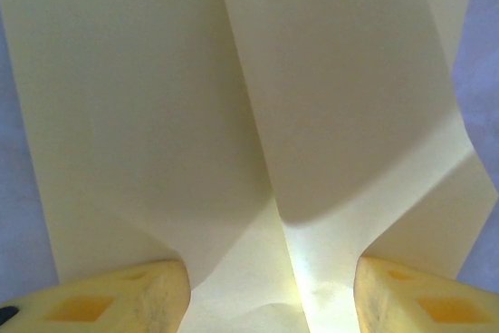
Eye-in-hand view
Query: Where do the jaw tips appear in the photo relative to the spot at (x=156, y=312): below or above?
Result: above
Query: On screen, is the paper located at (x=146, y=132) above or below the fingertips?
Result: above
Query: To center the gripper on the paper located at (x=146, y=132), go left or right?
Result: left
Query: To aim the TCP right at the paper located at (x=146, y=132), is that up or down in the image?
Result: up
